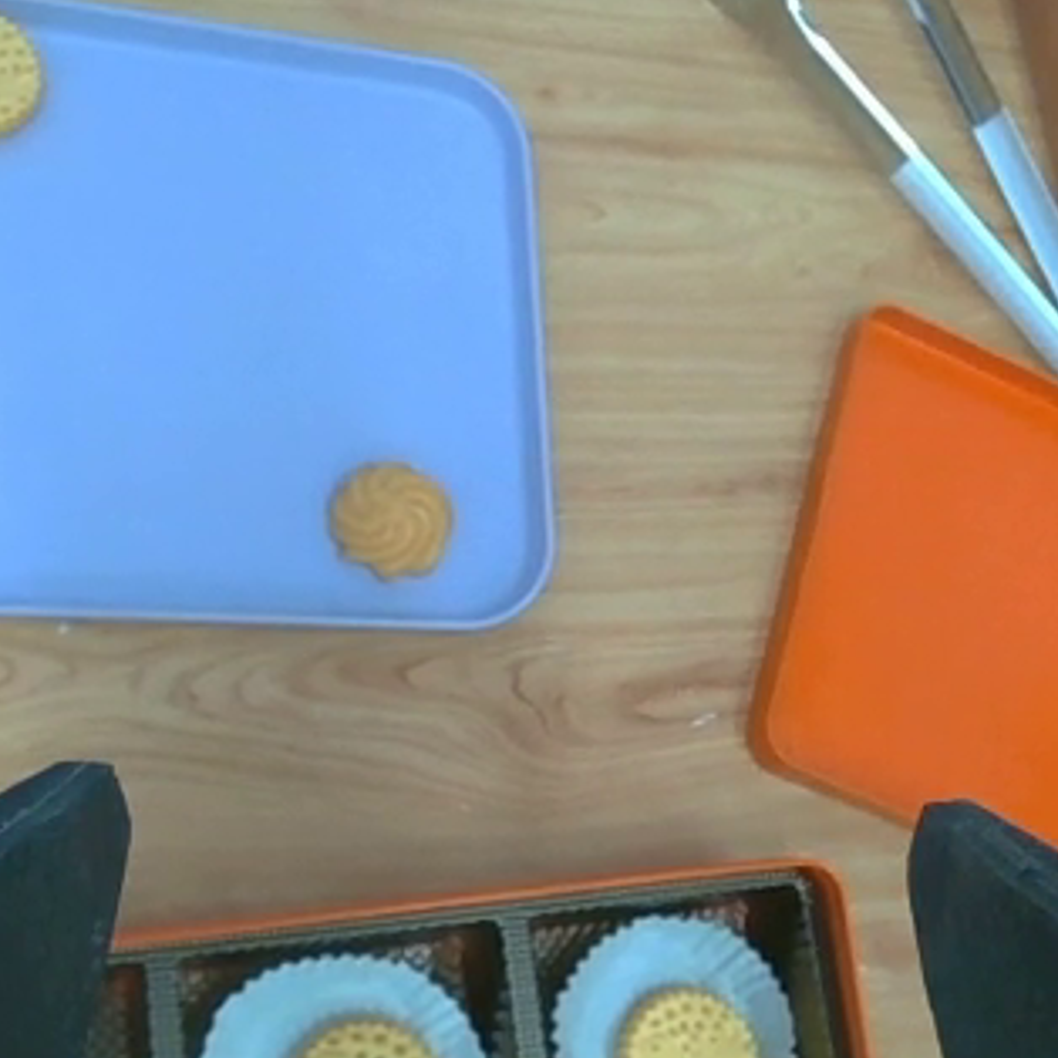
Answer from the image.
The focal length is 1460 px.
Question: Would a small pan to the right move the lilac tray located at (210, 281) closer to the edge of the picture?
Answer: yes

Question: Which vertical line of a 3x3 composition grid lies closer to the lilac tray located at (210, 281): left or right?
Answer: left

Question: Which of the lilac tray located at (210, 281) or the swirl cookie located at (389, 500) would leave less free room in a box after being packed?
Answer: the lilac tray

